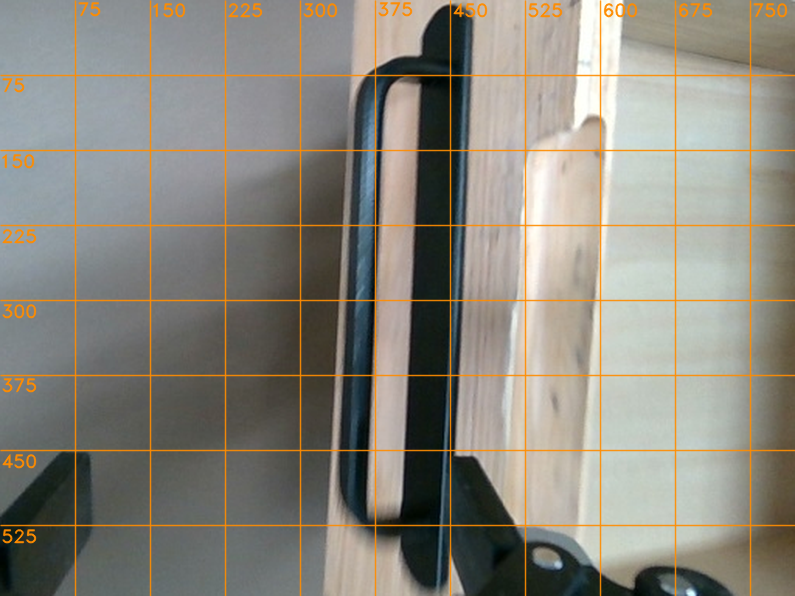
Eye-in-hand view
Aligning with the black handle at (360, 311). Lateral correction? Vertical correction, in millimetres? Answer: right: 28 / up: 28
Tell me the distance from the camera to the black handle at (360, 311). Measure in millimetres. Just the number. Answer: 179
